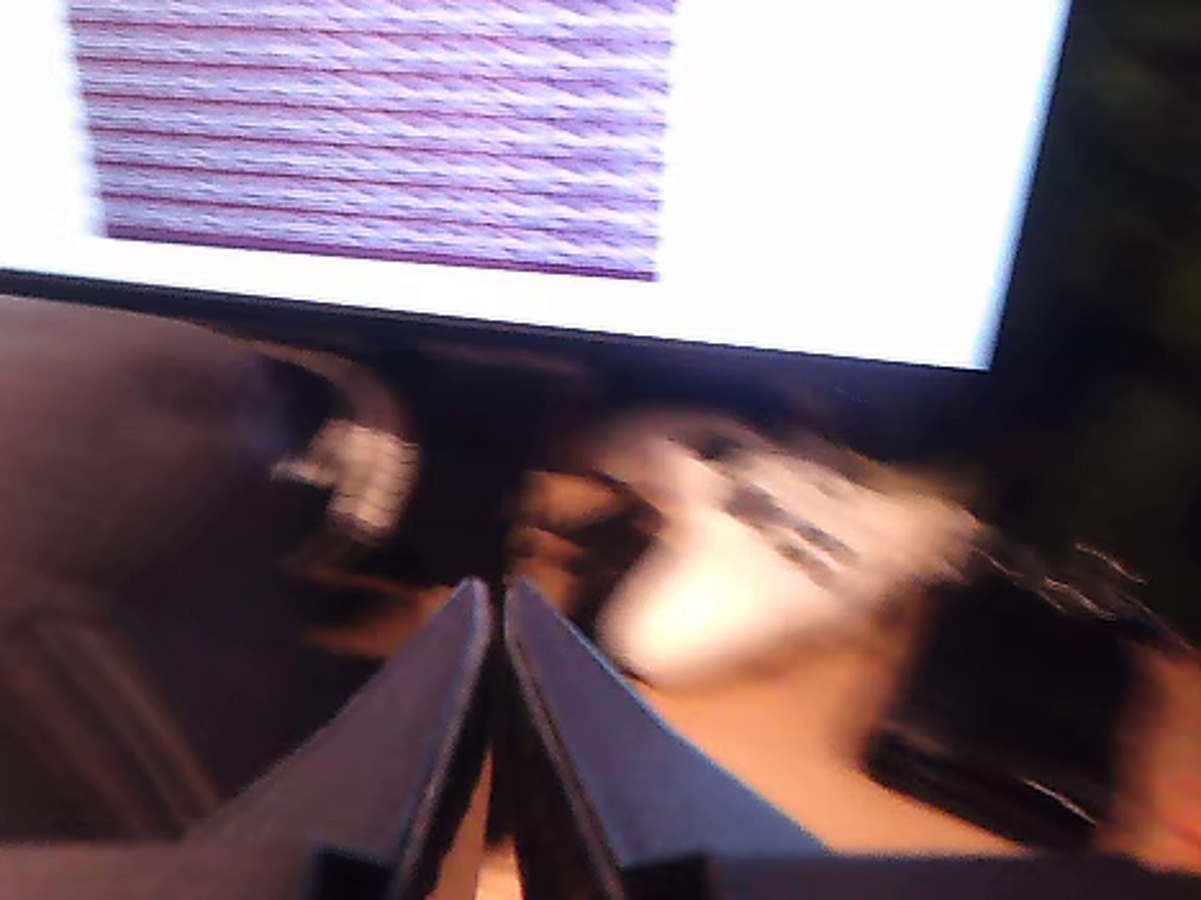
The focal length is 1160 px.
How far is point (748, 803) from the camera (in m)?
0.084
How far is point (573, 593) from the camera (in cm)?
48.5
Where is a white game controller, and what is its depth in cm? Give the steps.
Pixel: (786, 544)
Opposite edges: (649, 548), (970, 543)
Span in the image = sqrt((970 - 649)**2 + (548 - 543)**2) = 321 px
Real span ~ 13.5 cm
Depth = focal length * real span / span in the image = 1160 * 13.5 / 321 = 48.8 cm
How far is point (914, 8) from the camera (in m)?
0.378
